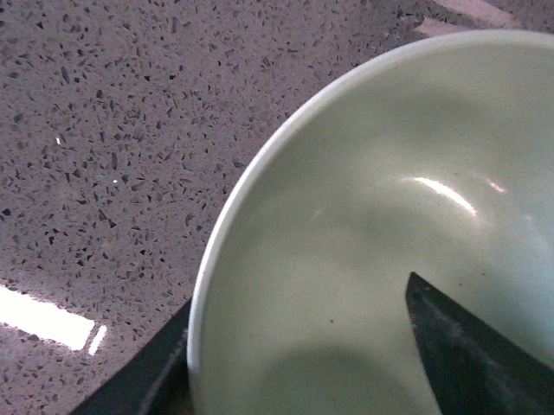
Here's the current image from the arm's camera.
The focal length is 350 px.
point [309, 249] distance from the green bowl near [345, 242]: 1.3 cm
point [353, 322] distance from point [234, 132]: 7.6 cm
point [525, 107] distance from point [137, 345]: 14.1 cm
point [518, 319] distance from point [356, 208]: 6.8 cm
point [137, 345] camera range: 11.9 cm
